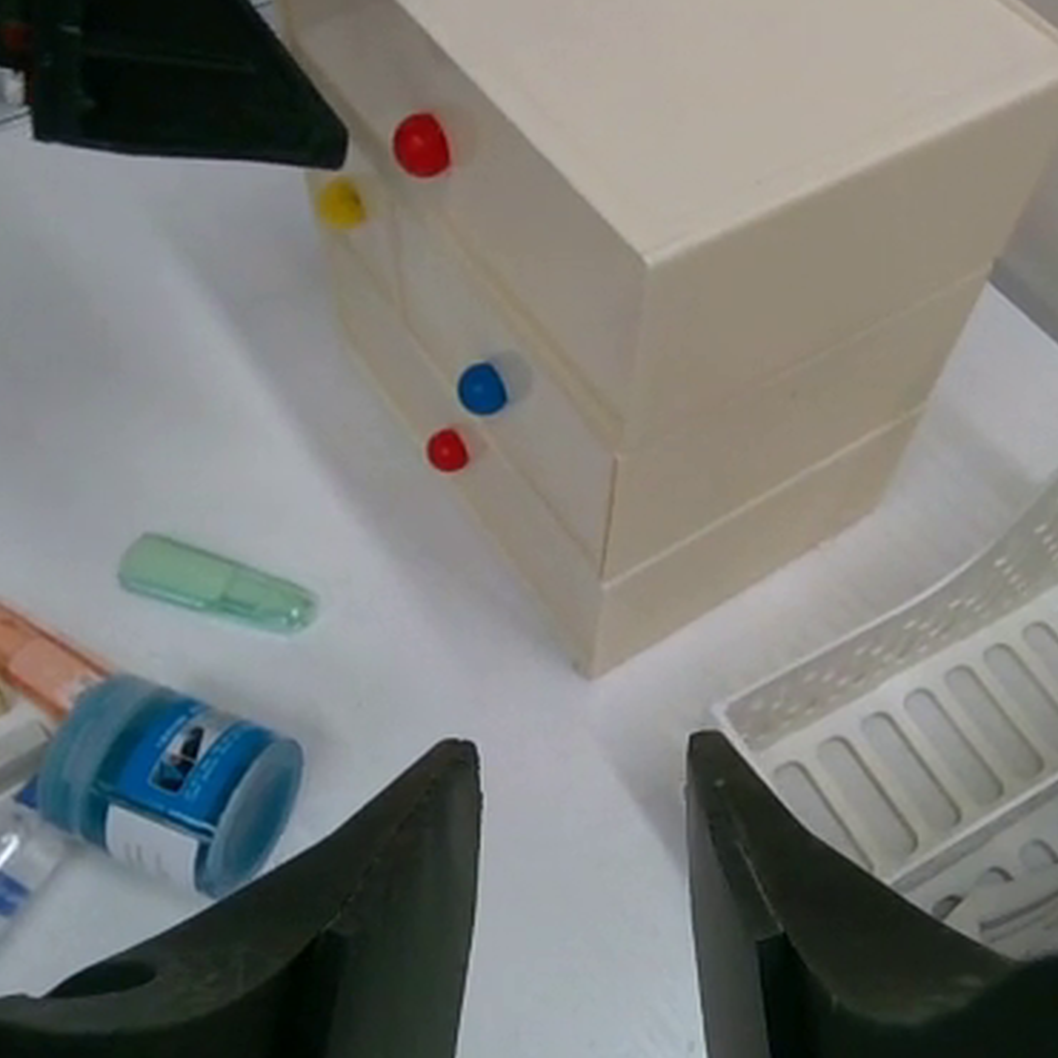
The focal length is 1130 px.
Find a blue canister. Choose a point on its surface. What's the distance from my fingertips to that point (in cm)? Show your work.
Where the fingertips would meet: pixel (583, 760), depth ≈ 14.9 cm
Blue canister: pixel (175, 784), depth ≈ 39.0 cm
Ahead = object depth − fingertip depth = 39.0 − 14.9 = 24.1 cm
Right of the fingertips ≈ -15.0 cm
Down from the fingertips ≈ 4.0 cm
Total distance = √(ahead² + right² + down²) = √(24.1² + (-15.0)² + 4.0²) = 28.7 cm
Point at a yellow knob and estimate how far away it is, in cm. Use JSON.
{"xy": [341, 207], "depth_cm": 44.8}
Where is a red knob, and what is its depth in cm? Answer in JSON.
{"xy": [424, 150], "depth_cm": 35.1}
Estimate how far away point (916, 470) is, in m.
0.56
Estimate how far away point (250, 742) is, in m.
0.41
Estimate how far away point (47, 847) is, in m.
0.42
